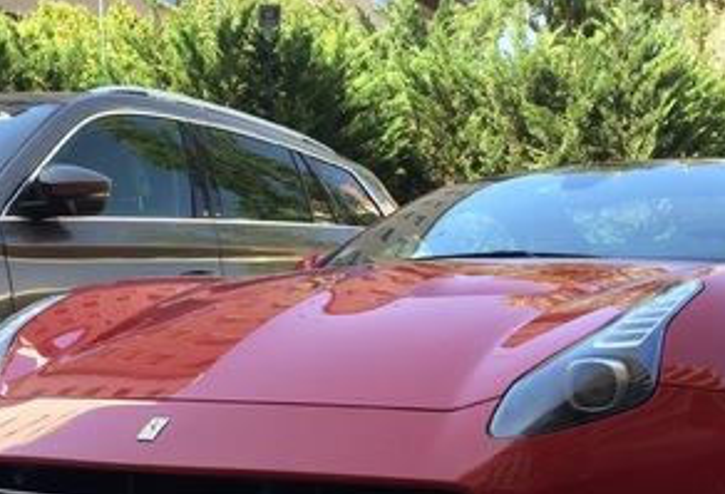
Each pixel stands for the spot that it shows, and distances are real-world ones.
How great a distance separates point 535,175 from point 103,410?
2064mm

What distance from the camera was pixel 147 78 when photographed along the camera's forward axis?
13952 mm

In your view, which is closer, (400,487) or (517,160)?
(400,487)

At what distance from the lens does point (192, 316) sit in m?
2.97

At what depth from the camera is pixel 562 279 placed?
300 cm

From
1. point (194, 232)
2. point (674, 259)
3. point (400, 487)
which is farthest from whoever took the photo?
point (194, 232)

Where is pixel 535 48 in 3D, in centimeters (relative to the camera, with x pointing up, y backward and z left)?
(253, -1647, -221)

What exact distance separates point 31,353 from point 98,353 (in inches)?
8.0

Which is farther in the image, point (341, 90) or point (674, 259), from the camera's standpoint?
point (341, 90)

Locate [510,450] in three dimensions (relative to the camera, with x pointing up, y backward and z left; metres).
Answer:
(-0.35, -2.18, -0.25)

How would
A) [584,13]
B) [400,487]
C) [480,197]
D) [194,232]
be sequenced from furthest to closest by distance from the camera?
[584,13]
[194,232]
[480,197]
[400,487]

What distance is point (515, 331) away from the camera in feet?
8.36

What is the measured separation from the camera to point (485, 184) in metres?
4.24

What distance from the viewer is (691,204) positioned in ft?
11.9

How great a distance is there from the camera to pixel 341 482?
2170mm

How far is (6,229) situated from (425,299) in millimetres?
1815

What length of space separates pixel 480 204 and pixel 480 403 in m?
1.75

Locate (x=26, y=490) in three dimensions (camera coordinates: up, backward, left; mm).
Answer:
(-469, -2457, 648)

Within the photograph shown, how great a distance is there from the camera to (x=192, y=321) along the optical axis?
2.93m

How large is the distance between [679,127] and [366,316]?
14260 millimetres

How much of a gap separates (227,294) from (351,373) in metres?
0.81

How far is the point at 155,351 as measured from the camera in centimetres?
273

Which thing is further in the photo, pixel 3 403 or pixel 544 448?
pixel 3 403
